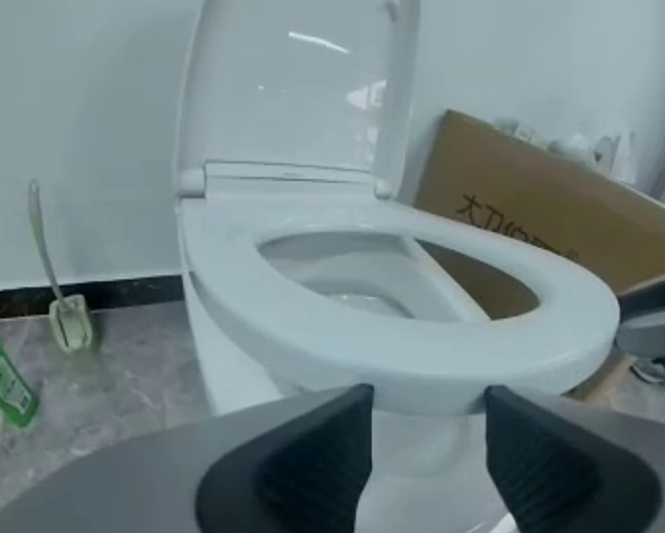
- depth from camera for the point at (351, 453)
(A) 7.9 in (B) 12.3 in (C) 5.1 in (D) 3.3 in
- (D) 3.3 in
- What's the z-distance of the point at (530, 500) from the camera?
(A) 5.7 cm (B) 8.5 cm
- (A) 5.7 cm
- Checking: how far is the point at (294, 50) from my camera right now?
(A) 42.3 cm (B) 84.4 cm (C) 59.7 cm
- (A) 42.3 cm
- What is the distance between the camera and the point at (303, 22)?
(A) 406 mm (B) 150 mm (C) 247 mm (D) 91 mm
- (A) 406 mm
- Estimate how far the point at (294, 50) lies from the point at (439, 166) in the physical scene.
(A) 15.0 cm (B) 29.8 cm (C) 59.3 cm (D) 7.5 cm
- (C) 59.3 cm
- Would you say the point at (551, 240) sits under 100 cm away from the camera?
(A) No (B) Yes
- (B) Yes
